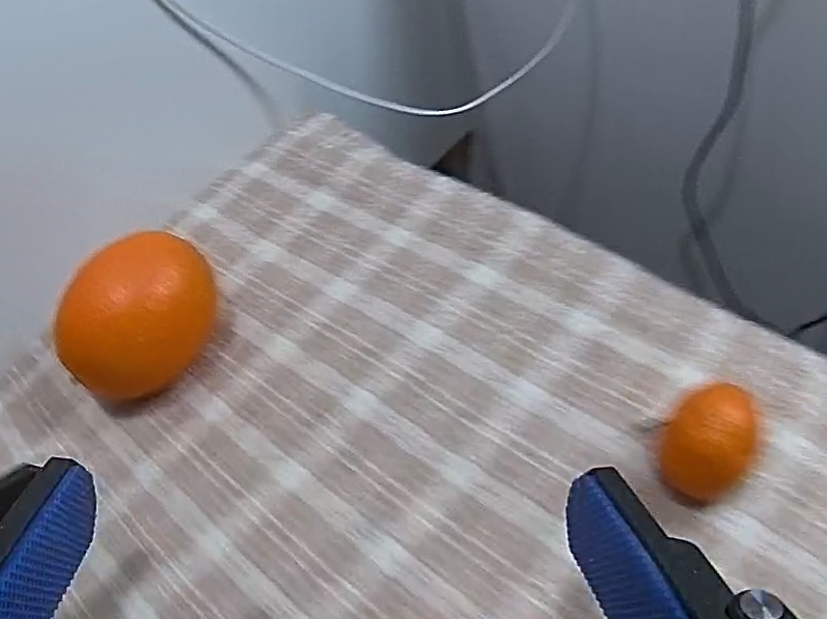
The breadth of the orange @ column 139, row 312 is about 7.4 centimetres.
